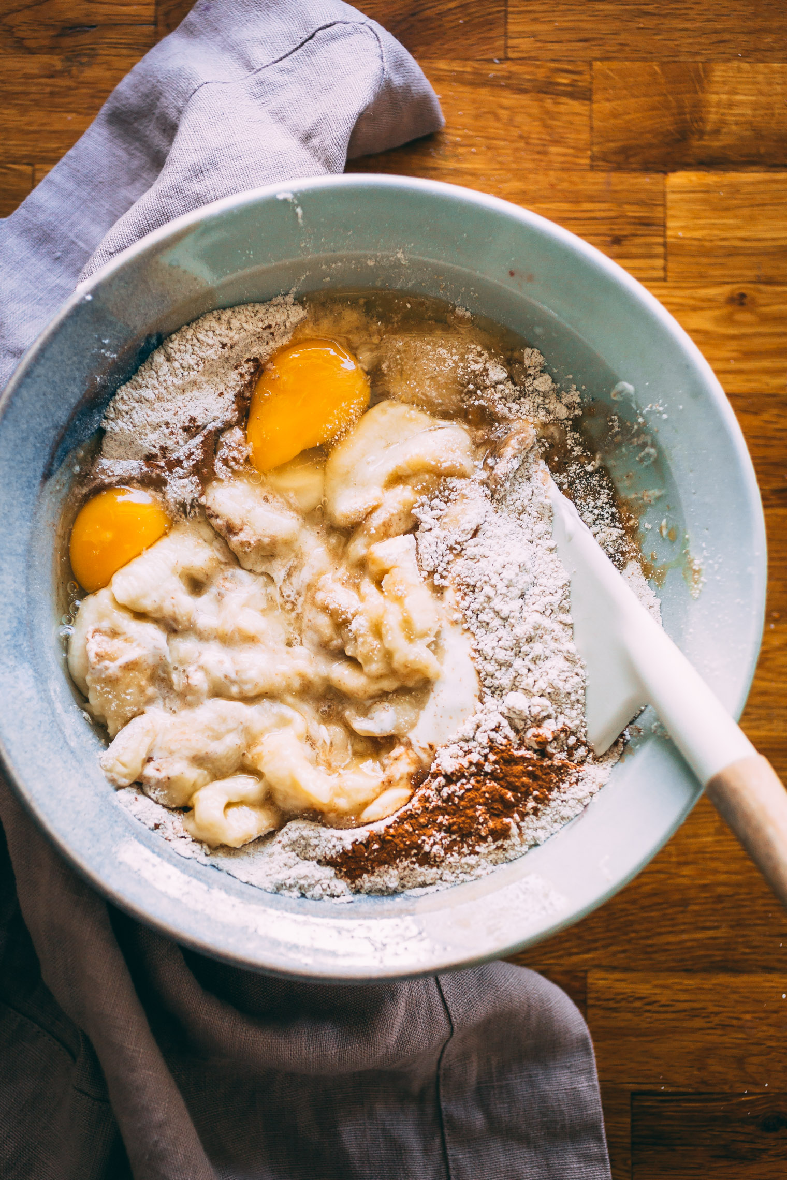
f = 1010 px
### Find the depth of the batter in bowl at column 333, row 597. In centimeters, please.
36.2 cm.

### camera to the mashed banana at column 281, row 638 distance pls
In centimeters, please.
37.2 cm.

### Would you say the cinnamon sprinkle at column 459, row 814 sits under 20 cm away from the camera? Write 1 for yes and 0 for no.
0

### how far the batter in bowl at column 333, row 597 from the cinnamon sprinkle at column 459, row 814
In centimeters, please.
8.8 cm.

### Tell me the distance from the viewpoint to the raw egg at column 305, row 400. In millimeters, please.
370 mm.

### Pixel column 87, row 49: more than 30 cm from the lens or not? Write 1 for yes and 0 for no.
1

